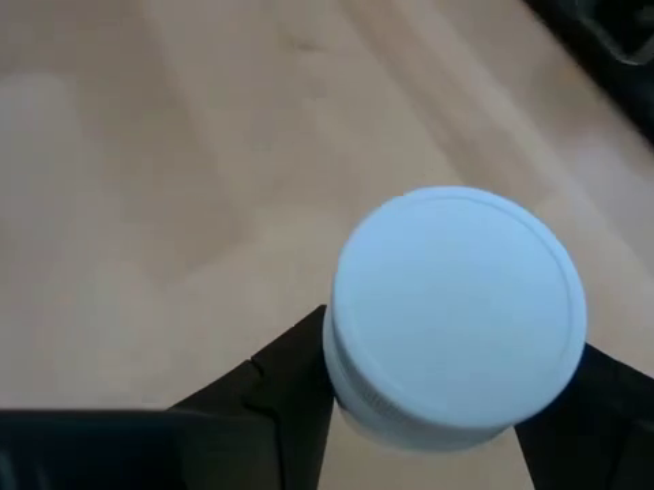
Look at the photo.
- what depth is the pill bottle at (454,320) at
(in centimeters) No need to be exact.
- 6 cm
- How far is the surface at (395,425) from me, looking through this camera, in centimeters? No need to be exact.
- 6 cm
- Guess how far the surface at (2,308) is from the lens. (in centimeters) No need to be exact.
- 18 cm
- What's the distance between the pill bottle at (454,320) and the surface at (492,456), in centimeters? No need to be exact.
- 12 cm
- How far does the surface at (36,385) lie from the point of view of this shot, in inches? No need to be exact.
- 7 in
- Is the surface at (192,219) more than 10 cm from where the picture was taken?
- yes
